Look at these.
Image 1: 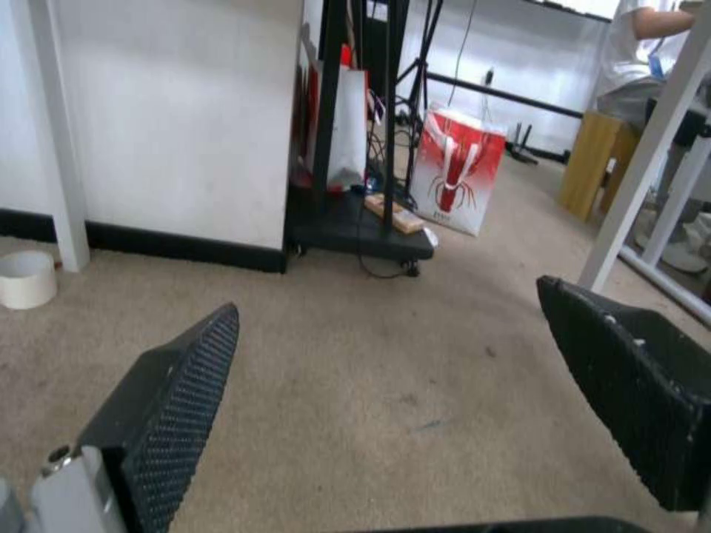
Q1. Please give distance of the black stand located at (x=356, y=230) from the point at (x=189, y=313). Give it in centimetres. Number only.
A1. 45

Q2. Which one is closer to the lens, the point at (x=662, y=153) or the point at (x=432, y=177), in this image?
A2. point at (x=662, y=153)

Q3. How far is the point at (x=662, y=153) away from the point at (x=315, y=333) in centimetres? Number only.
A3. 81

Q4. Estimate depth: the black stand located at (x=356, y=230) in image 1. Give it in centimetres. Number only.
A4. 99

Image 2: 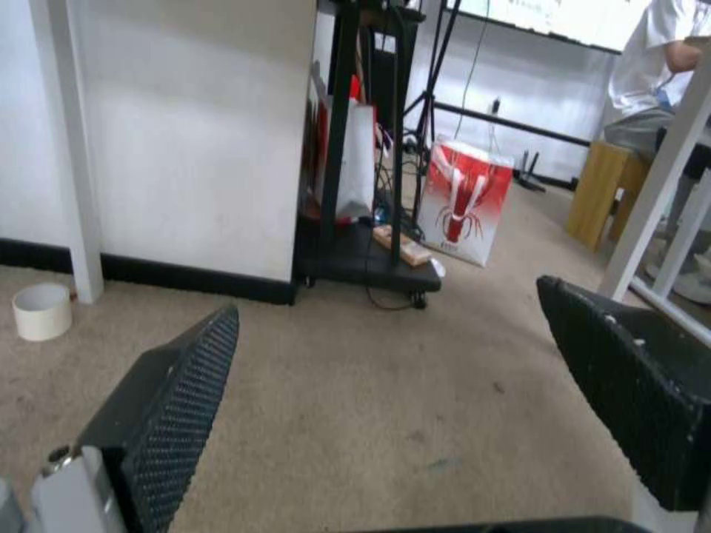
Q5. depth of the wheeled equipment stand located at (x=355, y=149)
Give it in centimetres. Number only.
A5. 101

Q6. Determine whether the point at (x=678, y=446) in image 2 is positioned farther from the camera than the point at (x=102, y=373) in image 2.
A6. no

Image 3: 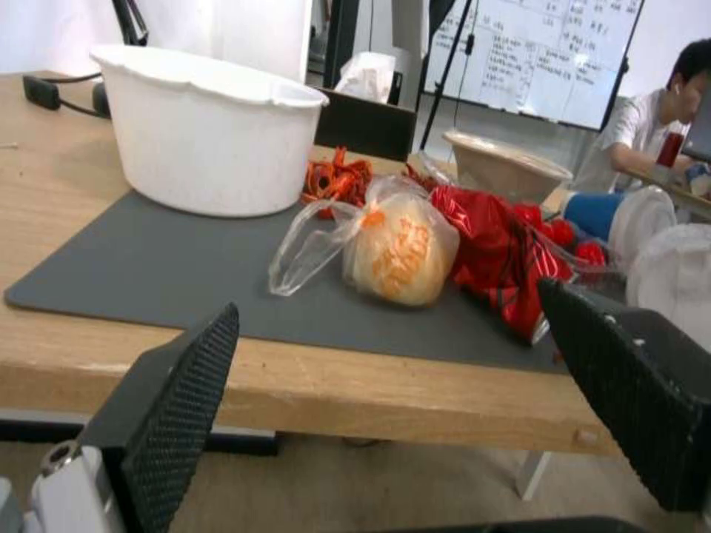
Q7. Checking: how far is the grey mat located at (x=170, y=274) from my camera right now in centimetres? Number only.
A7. 25

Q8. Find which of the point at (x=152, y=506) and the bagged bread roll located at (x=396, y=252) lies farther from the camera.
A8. bagged bread roll located at (x=396, y=252)

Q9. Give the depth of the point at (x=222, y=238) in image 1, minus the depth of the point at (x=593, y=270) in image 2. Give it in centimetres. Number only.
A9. -77

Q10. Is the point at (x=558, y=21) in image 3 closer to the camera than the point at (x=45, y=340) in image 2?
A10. no

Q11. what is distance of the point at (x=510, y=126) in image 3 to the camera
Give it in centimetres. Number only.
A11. 287

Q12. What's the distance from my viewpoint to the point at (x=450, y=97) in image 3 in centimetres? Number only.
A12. 248

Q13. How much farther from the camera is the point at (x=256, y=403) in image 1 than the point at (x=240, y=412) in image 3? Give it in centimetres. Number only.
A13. 41

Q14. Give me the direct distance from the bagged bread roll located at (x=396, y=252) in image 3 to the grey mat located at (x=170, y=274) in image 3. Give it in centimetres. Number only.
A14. 16

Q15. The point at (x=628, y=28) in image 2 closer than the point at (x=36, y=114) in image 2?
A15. no

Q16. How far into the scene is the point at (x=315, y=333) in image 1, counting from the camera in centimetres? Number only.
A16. 75

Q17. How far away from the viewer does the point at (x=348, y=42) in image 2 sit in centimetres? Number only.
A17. 83

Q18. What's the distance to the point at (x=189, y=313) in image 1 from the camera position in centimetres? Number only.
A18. 73

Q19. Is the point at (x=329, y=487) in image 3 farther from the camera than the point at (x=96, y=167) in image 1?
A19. yes

